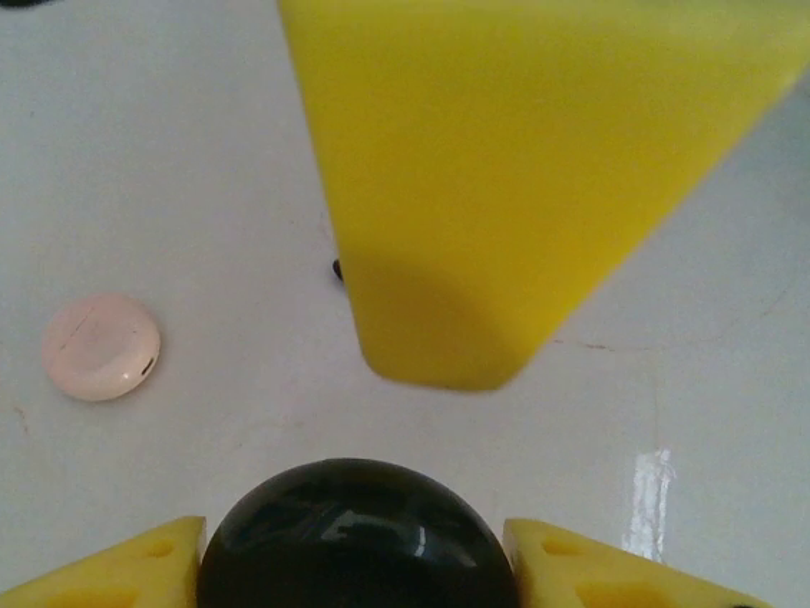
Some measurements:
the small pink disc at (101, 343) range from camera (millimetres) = 236
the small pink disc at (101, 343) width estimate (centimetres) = 4.8
